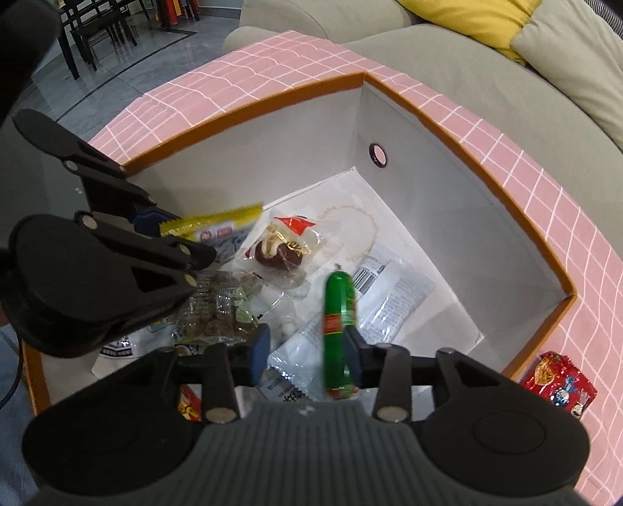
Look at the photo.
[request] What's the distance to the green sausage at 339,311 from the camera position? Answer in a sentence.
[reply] In camera coordinates, the green sausage at 339,311 has a depth of 6.8 inches.
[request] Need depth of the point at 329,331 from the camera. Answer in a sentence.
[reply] The distance from the camera to the point at 329,331 is 6.6 inches.
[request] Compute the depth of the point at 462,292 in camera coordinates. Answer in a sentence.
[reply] The distance from the camera to the point at 462,292 is 8.5 inches.
